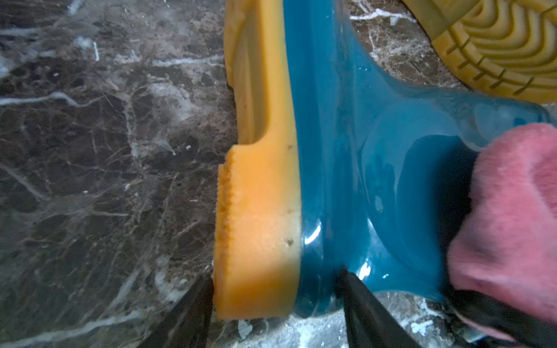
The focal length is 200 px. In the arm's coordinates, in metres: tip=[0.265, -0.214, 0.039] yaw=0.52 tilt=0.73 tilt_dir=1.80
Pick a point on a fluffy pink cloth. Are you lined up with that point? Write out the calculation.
Fluffy pink cloth: at (502, 259)
Where the gripper would land if lowered vertically: (276, 283)
Offset right in the picture ≈ 0.109 m
Offset up in the picture ≈ 0.010 m
Picture right, in the arm's axes = (cos(yaw), sin(yaw)) = (cos(0.52), sin(0.52)) = (0.868, 0.497)
Picture up, in the arm's axes = (-sin(yaw), cos(yaw)) = (-0.497, 0.868)
Move = offset right · picture right + offset up · picture up = 0.109 · (0.868, 0.497) + 0.010 · (-0.497, 0.868) = (0.090, 0.063) m
New position = tip + move = (0.265, -0.214) + (0.090, 0.063) = (0.355, -0.151) m
Length of the move = √(0.090² + 0.063²) = 0.110 m
Lined up (within 0.02 m)? 0.110 ≥ 0.02, so no
